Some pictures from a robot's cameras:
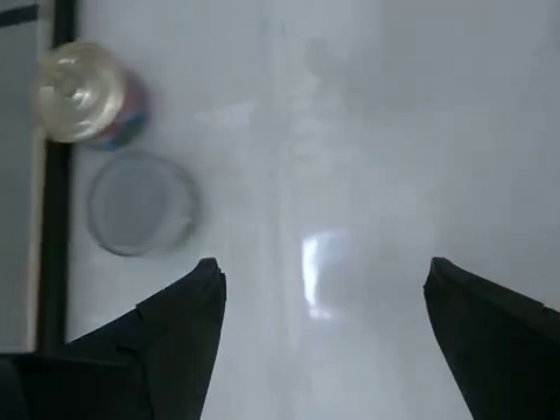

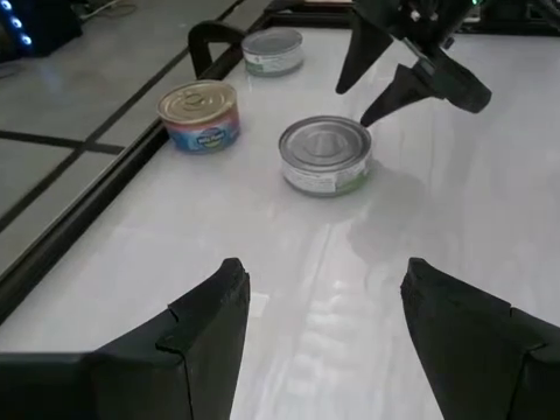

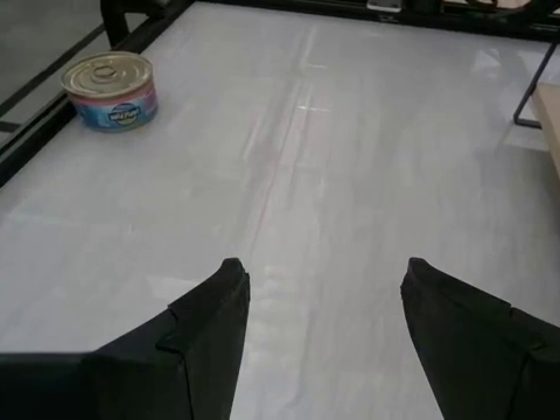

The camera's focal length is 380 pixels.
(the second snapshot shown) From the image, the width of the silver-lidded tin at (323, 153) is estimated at 8.4cm.
